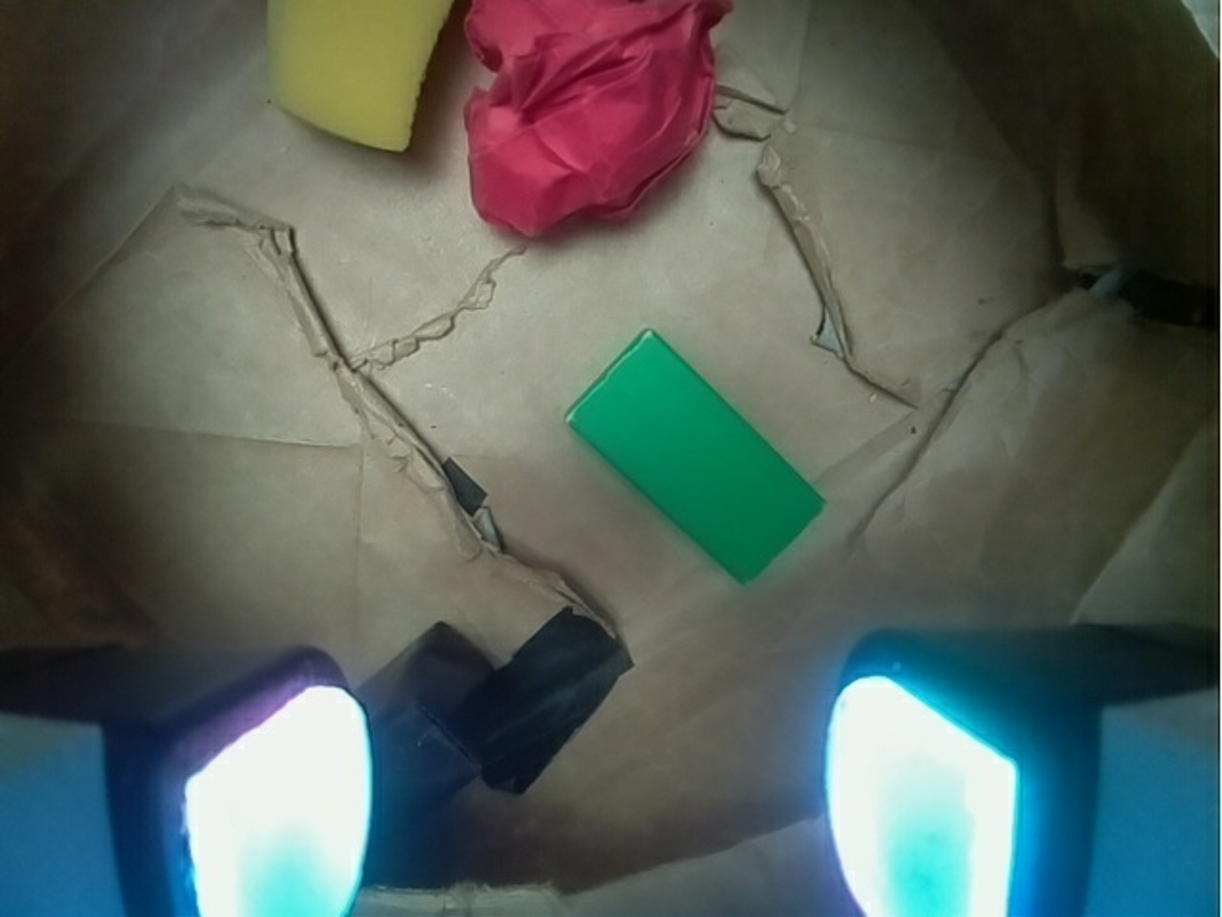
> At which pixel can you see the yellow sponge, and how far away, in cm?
column 363, row 58, 12 cm
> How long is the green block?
6 cm
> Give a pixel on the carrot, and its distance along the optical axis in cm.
I don't see any carrot in this image.
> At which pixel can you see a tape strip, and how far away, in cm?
column 558, row 684, 17 cm
